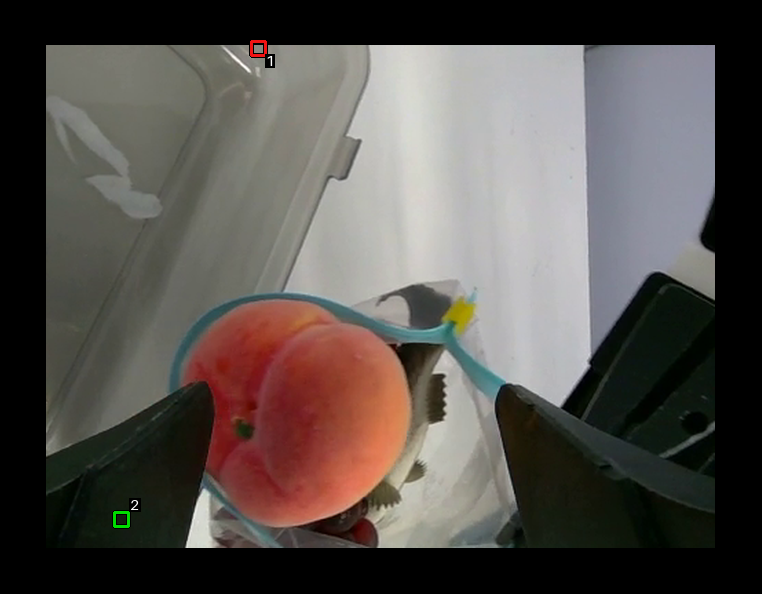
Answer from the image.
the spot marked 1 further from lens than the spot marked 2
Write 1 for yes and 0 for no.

1

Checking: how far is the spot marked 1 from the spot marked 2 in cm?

41.2

